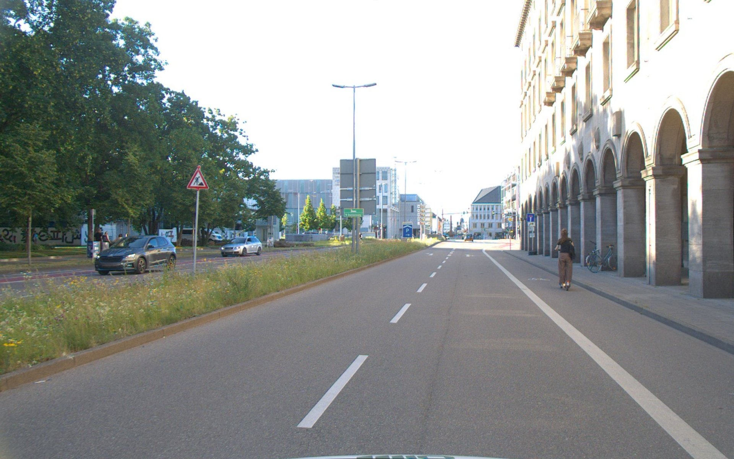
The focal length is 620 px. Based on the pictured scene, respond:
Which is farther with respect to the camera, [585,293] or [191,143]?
[191,143]

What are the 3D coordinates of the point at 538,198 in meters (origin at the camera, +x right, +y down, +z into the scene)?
(12.49, -1.96, 46.54)

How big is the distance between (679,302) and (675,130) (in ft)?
20.7

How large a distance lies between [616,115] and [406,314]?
13.9 meters

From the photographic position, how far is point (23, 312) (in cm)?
836

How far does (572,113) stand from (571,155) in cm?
469

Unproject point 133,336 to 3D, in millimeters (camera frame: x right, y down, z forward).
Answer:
(-3032, 1343, 7829)

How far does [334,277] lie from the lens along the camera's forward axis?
65.0 feet

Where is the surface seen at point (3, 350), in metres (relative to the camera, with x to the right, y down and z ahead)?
(-3.67, 1.18, 6.12)

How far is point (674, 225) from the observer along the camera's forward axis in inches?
703

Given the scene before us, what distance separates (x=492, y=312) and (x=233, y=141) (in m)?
58.2

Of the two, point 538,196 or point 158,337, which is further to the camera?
point 538,196

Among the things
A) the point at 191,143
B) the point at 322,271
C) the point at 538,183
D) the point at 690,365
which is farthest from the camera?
the point at 191,143

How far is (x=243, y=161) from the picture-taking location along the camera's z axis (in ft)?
216

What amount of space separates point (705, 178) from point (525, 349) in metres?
8.65

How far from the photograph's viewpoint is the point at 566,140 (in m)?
33.5

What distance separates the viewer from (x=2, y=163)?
31931 millimetres

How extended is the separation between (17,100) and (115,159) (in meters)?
17.3

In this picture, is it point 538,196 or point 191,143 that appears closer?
point 538,196

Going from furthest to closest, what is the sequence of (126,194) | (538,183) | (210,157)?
(210,157) > (538,183) > (126,194)

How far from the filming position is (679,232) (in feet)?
58.5

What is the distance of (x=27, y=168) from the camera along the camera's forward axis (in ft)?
101

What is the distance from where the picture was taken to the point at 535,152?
48.3 meters
